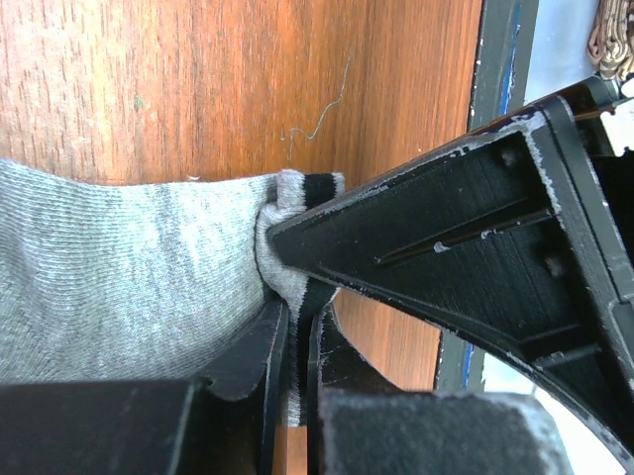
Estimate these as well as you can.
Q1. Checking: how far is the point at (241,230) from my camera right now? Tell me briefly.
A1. The point at (241,230) has a depth from the camera of 125 mm.

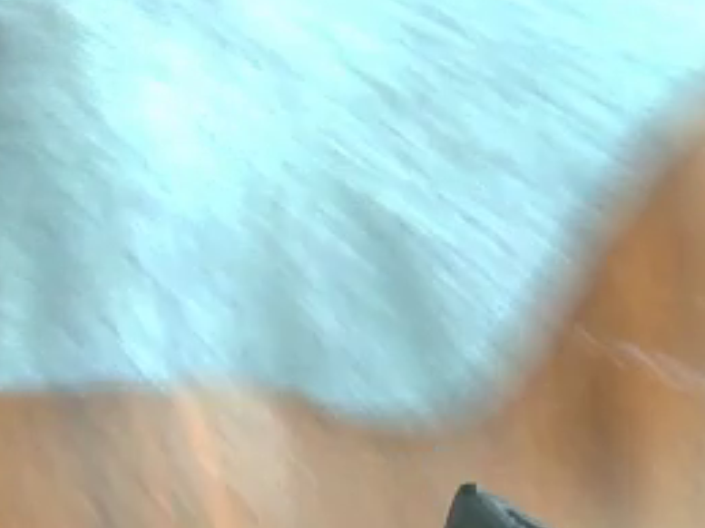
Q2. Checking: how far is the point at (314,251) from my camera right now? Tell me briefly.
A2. The point at (314,251) has a depth from the camera of 206 mm.

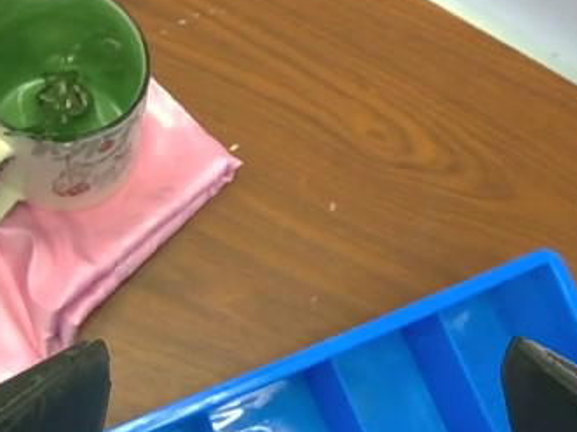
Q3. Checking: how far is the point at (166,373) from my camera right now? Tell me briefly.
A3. The point at (166,373) has a depth from the camera of 447 mm.

